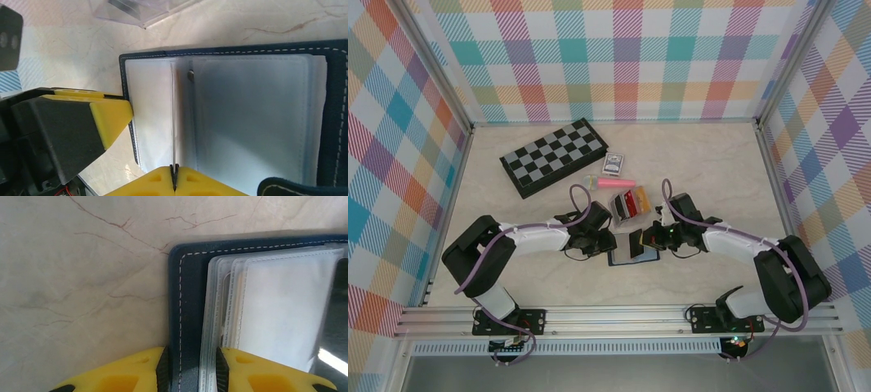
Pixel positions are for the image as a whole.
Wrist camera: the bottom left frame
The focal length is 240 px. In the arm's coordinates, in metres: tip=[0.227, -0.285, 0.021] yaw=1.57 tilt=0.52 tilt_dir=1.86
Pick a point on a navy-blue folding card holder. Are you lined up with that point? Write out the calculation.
Navy-blue folding card holder: at (182, 304)
Where the gripper would land: (192, 359)
Gap right in the picture ≈ -0.004 m
Gap up in the picture ≈ 0.025 m
Picture right, in the arm's axes = (cos(yaw), sin(yaw)) = (cos(1.57), sin(1.57)) = (0.001, 1.000)
Picture up, in the arm's axes = (-sin(yaw), cos(yaw)) = (-1.000, 0.001)
Move = gap right × picture right + gap up × picture up = -0.004 × (0.001, 1.000) + 0.025 × (-1.000, 0.001) = (-0.025, -0.004) m
Goal = tip + move = (0.227, -0.285) + (-0.025, -0.004) = (0.202, -0.289) m
Length of the move = √((-0.025)² + (-0.004)²) = 0.025 m
Lined up (within 0.02 m)? 0.025 ≥ 0.02, so no
